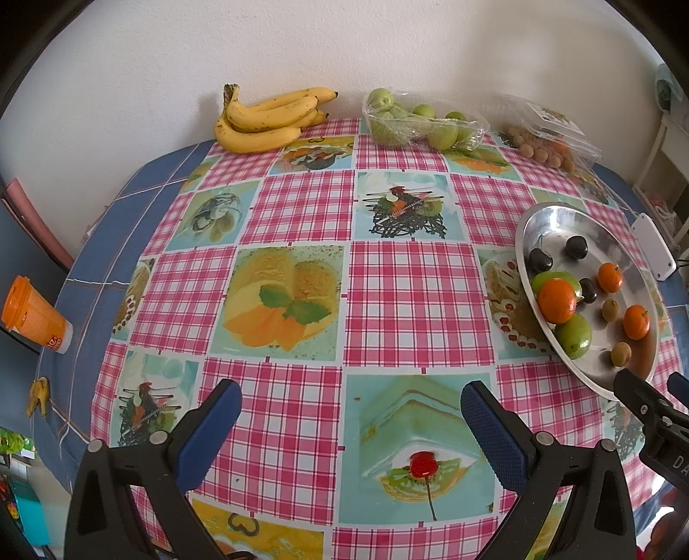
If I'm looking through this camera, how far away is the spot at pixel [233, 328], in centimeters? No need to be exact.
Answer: 22 cm
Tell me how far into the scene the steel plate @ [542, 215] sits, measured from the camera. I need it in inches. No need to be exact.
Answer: 9 in
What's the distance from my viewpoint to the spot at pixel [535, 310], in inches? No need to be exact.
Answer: 7 in
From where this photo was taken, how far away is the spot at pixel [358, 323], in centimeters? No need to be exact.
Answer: 21 cm
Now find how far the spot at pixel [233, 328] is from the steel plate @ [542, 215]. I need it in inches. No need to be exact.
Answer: 13 in
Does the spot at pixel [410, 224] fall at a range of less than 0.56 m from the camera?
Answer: Yes
